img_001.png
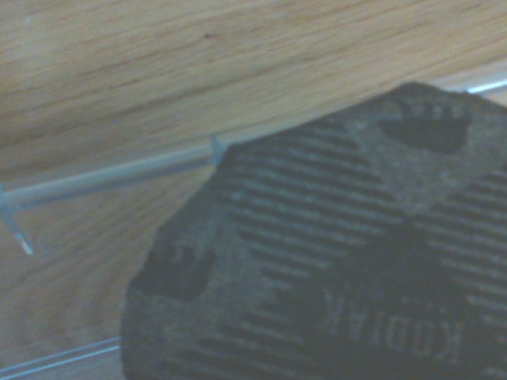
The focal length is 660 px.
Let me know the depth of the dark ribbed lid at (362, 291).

approx. 10.2 centimeters

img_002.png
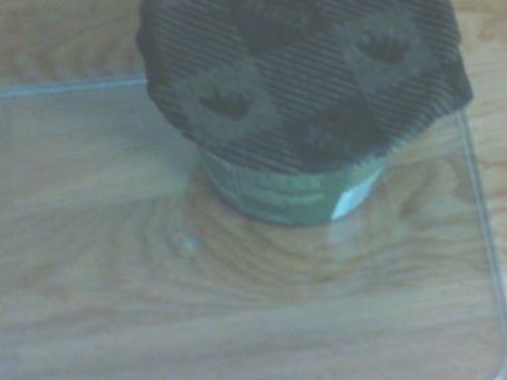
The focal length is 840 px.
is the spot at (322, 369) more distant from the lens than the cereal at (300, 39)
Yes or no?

yes

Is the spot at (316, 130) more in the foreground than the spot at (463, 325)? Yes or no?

yes

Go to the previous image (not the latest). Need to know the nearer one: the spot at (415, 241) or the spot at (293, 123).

the spot at (415, 241)

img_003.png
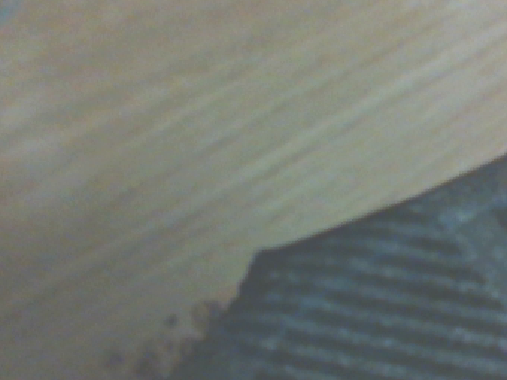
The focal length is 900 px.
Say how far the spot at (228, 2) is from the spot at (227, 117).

approx. 3.3 centimeters

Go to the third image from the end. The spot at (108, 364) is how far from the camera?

approx. 17.9 centimeters

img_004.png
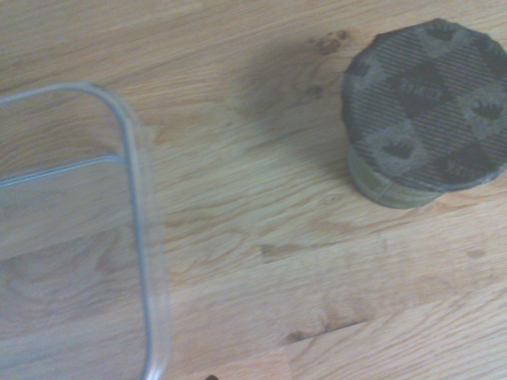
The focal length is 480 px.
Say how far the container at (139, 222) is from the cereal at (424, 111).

approx. 16.1 centimeters

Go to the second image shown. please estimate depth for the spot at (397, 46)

approx. 24.5 centimeters

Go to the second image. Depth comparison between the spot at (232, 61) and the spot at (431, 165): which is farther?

the spot at (431, 165)

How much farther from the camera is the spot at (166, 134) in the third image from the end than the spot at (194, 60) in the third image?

10.2 centimeters

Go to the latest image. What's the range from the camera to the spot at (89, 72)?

approx. 36.6 centimeters

